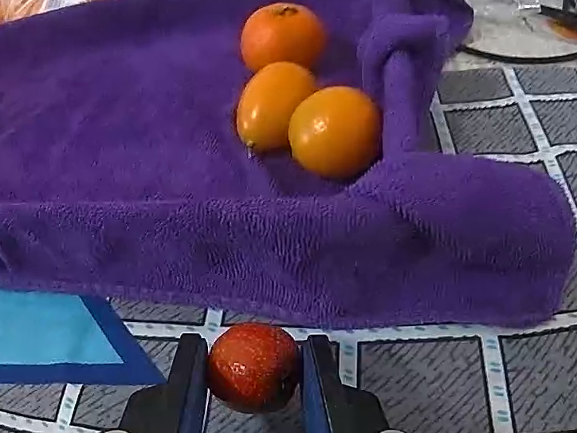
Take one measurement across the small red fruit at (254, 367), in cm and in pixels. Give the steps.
True size ≈ 2.1 cm
Opposite edges: (254, 322), (254, 412)
Apparent size = 412 − 322 = 90 px
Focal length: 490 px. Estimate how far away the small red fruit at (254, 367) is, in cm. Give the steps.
Depth = focal length × true size ÷ apparent size = 490 × 2.1 ÷ 90 = 11.4 cm
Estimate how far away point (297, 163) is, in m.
0.188
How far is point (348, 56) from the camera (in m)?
0.243
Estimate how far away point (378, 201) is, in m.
0.126
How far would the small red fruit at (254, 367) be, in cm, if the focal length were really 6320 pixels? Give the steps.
Depth = focal length × true size ÷ apparent size = 6320 × 2.1 ÷ 90 = 147.5 cm
